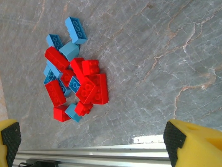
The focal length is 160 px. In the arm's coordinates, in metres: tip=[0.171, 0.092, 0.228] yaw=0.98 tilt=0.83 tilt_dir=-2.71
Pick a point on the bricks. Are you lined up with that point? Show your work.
Bricks: pixel (89, 87)
Where the gripper would land if lowered vertically: (188, 81)
Error right in the picture ≈ -0.171 m
Error up in the picture ≈ -0.025 m
Picture right, in the arm's axes = (cos(yaw), sin(yaw)) = (cos(0.98), sin(0.98)) = (0.557, 0.830)
Picture up, in the arm's axes = (-sin(yaw), cos(yaw)) = (-0.830, 0.557)
Move = error right × picture right + error up × picture up = -0.171 × (0.557, 0.830) + (-0.025) × (-0.830, 0.557) = (-0.074, -0.156) m
New position = tip + move = (0.171, 0.092) + (-0.074, -0.156) = (0.097, -0.064) m
Length of the move = √((-0.074)² + (-0.156)²) = 0.173 m
Lined up (within 0.02 m)? 0.173 ≥ 0.02, so no
